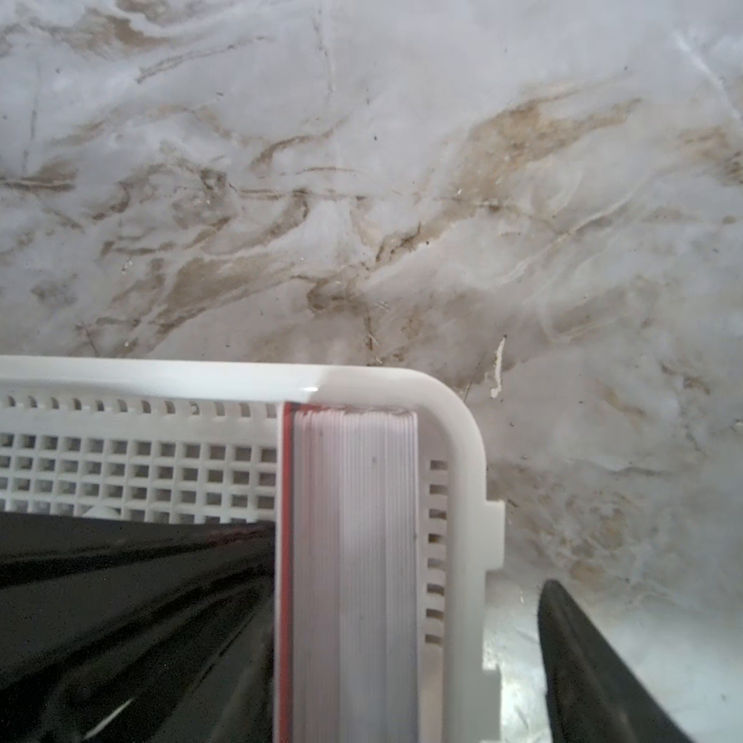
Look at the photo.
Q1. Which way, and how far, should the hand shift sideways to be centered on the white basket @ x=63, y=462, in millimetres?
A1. 116 millimetres left.

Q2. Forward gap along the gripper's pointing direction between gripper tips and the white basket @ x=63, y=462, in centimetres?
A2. 4.9 centimetres.

